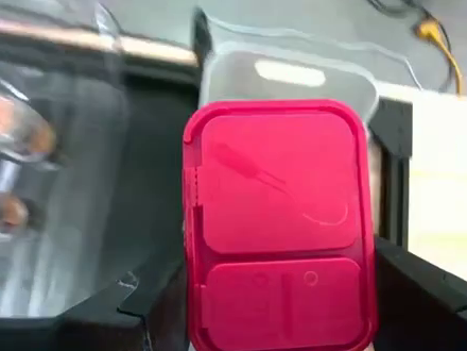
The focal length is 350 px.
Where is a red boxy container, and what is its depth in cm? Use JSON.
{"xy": [277, 229], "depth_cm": 8.6}
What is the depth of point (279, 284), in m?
0.085
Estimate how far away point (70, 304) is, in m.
0.290
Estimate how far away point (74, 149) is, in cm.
31.2
